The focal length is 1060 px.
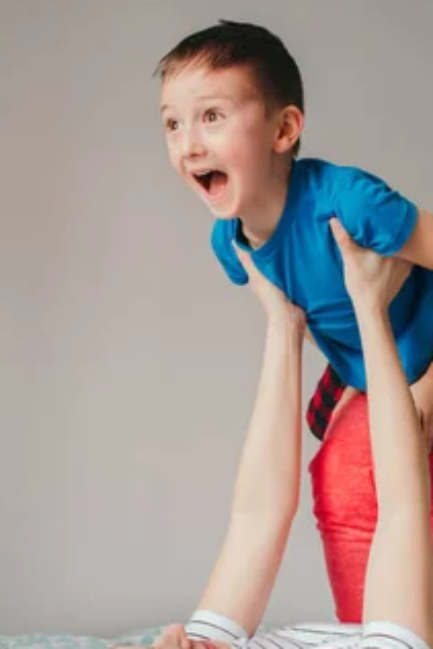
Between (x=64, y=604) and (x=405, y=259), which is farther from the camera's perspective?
(x=64, y=604)

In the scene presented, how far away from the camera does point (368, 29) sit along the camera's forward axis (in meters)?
2.69

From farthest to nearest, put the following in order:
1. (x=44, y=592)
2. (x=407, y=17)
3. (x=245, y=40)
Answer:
(x=407, y=17) → (x=44, y=592) → (x=245, y=40)

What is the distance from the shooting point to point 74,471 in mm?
2282

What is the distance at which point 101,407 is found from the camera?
2.32 meters

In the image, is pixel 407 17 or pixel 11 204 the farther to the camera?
pixel 407 17

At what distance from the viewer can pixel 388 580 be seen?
49.3 inches

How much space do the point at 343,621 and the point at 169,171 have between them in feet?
3.79

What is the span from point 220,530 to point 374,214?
1.13 metres

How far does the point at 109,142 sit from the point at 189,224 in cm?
25

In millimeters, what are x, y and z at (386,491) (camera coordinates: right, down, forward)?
(219, 215, 1345)

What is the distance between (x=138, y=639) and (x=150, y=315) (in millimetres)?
784

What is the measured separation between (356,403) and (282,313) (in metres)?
0.20

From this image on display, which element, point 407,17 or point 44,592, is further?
point 407,17

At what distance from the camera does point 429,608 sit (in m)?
1.23

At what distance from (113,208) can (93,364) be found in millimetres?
347

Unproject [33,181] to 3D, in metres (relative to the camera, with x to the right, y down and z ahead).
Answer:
(-0.39, -0.30, 2.30)

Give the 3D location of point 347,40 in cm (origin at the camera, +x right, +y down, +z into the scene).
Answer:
(33, -70, 266)

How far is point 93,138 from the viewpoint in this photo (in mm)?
2372

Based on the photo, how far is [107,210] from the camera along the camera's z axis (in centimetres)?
236

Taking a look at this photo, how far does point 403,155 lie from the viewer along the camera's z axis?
8.75ft

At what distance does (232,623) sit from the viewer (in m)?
1.42

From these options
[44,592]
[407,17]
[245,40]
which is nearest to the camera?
[245,40]
